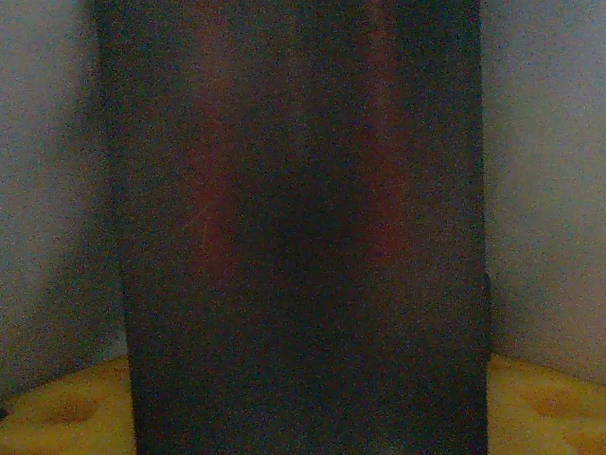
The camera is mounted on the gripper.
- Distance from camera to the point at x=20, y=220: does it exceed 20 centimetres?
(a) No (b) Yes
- a
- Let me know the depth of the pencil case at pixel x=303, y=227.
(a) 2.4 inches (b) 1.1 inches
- a
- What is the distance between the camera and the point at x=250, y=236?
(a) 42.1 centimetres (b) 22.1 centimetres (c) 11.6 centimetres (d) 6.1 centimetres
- d
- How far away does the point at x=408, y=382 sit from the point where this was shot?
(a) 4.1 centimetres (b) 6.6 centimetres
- b
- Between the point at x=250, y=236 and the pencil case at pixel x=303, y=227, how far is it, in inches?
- 0.3 inches
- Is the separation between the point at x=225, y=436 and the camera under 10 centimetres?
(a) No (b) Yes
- b
